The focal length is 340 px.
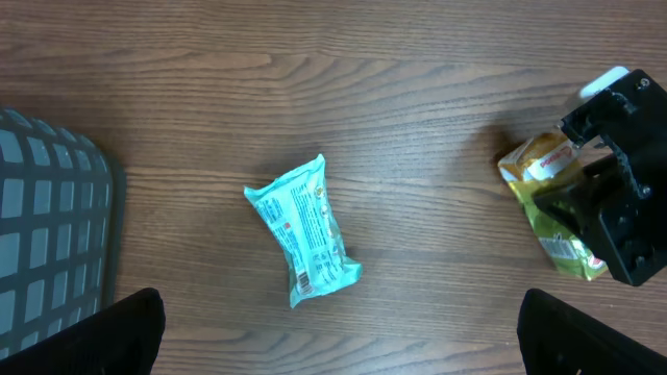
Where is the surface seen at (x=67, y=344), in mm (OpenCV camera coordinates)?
(-51, 30, 64)

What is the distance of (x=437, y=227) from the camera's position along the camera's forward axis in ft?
1.125

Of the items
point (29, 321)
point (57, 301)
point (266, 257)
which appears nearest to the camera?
point (29, 321)

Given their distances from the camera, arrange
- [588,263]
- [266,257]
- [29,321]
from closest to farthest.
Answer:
[29,321] → [588,263] → [266,257]

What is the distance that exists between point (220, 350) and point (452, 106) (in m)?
0.345

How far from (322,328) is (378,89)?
251mm

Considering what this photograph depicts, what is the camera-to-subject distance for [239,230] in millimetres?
346

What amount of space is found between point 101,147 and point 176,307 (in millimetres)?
184

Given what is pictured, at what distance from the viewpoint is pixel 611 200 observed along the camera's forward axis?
0.704ft

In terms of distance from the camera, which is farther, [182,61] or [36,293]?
[182,61]

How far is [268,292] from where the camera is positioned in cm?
34.6

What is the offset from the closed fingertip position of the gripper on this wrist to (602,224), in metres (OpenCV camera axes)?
(0.171, -0.011, 0.117)

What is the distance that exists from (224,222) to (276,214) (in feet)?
0.225

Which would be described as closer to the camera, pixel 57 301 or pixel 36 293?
pixel 36 293

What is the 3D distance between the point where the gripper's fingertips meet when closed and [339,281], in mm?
229

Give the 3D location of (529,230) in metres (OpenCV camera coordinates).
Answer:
(0.197, 0.043, 0.342)

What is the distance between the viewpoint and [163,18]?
347mm

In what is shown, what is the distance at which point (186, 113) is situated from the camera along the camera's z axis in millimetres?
347

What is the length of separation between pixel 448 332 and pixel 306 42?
1.083 ft

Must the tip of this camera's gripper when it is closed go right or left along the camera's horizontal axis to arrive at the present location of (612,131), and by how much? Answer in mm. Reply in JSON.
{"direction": "right", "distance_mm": 171}

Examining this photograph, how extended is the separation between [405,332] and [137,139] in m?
0.340

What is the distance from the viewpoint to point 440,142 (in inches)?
13.50

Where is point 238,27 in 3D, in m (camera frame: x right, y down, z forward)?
(-0.100, -0.166, 0.346)

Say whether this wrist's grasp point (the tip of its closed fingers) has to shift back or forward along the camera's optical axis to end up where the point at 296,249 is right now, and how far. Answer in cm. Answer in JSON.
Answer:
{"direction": "forward", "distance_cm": 21.8}

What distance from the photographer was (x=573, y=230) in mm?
269

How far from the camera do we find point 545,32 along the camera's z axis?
0.341 meters

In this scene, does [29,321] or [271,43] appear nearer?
[29,321]
